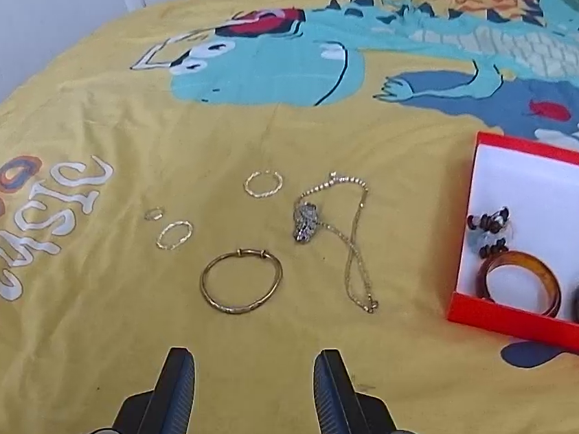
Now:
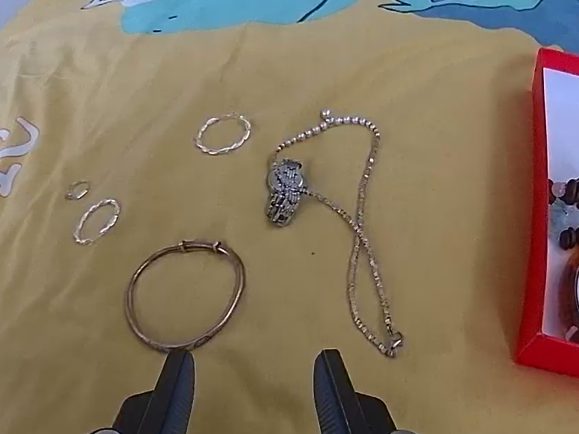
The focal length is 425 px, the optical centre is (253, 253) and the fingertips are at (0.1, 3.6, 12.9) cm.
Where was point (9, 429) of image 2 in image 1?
[112, 365]
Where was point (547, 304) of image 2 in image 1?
[467, 288]
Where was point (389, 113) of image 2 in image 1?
[375, 175]
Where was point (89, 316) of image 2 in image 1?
[173, 294]
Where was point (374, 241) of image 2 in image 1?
[361, 252]
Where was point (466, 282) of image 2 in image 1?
[416, 276]
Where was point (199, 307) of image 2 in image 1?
[253, 286]
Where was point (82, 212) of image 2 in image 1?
[161, 228]
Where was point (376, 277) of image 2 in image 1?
[362, 271]
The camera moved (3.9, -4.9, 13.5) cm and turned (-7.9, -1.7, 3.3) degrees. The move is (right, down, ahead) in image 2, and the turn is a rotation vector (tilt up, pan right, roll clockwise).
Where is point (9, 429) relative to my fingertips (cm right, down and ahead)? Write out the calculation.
Same point in image 1: (112, 365)
Lens distortion: too large to triangulate
Depth by eye ≈ 19.8 cm
Right of the camera ≈ -14.0 cm
Down from the camera ≈ 10.1 cm
Offset = (right, down, depth) - fingertips = (-14.0, 10.1, 19.8) - (0.1, 3.6, 12.9) = (-14.1, 6.5, 6.9) cm
If I closed now, would that point be between the fingertips? no
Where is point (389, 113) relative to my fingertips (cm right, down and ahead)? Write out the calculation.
Same point in image 1: (375, 175)
Lens distortion: too large to triangulate
Depth by eye ≈ 26.1 cm
Right of the camera ≈ 9.0 cm
Down from the camera ≈ -9.3 cm
Offset = (right, down, depth) - fingertips = (9.0, -9.3, 26.1) - (0.1, 3.6, 12.9) = (8.9, -12.9, 13.2) cm
If I closed now, would that point be between the fingertips? no
